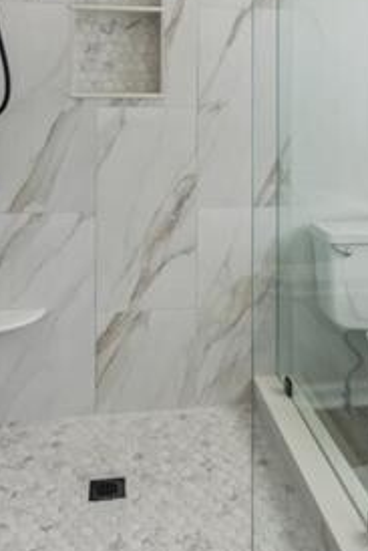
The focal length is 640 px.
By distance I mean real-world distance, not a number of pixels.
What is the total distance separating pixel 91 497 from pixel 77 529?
0.15 meters

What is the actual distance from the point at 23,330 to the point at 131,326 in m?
0.39

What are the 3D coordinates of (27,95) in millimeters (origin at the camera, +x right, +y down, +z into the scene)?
(-553, -633, 2179)

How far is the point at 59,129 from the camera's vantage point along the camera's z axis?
2.22 m

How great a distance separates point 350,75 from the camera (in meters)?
1.50

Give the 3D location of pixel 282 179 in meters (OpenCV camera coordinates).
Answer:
(0.32, -0.31, 2.03)

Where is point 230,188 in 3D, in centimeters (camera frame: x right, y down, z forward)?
(17, -33, 238)

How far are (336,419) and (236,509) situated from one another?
39 cm

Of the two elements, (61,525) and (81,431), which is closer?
(61,525)

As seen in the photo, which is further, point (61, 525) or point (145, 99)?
point (145, 99)

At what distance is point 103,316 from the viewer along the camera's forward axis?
2.40m

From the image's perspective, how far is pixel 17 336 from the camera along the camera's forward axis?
2368 millimetres

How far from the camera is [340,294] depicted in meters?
1.68

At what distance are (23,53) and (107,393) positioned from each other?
1267 mm

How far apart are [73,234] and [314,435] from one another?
1.05 m

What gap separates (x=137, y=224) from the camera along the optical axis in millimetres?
2344

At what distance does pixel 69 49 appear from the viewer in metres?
2.15

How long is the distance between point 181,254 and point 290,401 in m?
0.63

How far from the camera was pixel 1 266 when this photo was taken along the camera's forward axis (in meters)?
2.31

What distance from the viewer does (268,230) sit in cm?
236
